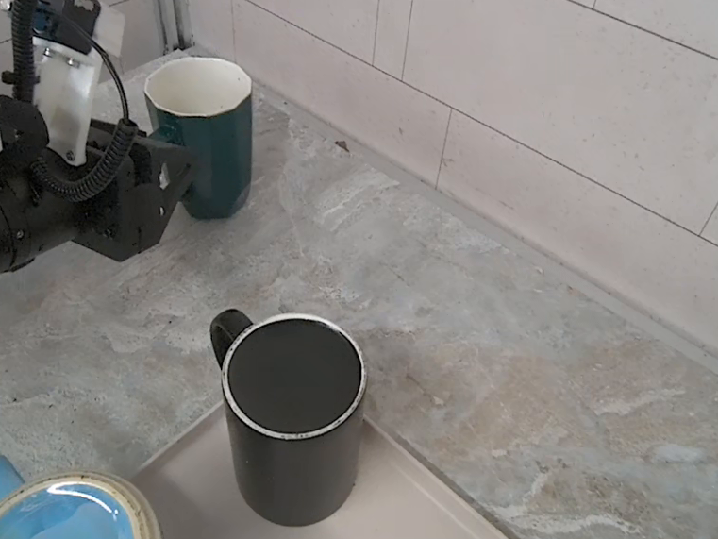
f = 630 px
Scanning the photo from top to bottom, do you reach the black mug at (291, 360) before the teal mug at (196, 92)?
A. no B. yes
=> A
Reading the picture downward from its upper edge, which comes last, the teal mug at (196, 92) or the black mug at (291, 360)?
A. the black mug B. the teal mug
=> A
If the robot turned its wrist camera as little as possible so that the teal mug at (196, 92) just slipped out of view, would it turn left or right?
A. right B. left
=> A
With columns numbered from the left edge, is the column shift that would bring the teal mug at (196, 92) to the centre positive or negative?
A. positive B. negative
=> A
